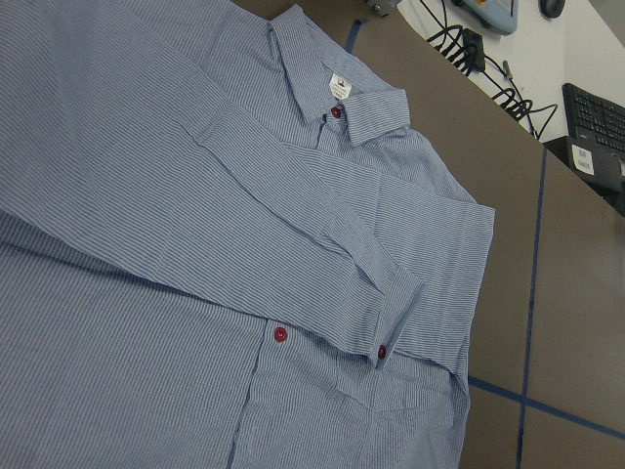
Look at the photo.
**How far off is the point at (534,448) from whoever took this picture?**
roughly 60.0 centimetres

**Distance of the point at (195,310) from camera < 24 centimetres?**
no

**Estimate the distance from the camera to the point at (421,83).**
roughly 58.1 centimetres

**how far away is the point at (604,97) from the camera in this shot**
roughly 118.8 centimetres

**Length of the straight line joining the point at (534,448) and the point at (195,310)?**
roughly 50.7 centimetres

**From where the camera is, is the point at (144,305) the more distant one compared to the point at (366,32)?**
no

